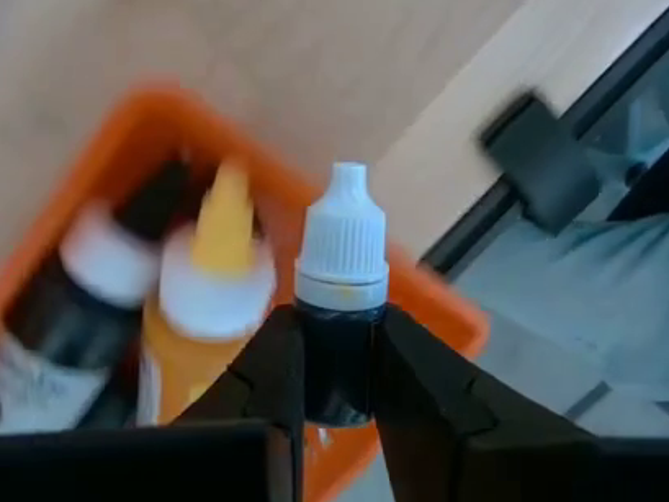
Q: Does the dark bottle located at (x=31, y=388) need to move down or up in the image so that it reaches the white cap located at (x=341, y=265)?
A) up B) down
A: A)
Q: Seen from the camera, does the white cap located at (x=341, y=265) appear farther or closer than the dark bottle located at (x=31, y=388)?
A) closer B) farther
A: A)
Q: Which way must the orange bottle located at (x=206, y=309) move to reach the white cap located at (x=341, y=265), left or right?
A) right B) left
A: A)
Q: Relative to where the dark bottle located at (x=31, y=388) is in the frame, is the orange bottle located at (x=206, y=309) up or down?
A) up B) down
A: A)
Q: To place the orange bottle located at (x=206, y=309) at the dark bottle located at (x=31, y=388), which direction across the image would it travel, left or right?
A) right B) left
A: B)
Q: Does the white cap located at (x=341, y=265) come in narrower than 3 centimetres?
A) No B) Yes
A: B)
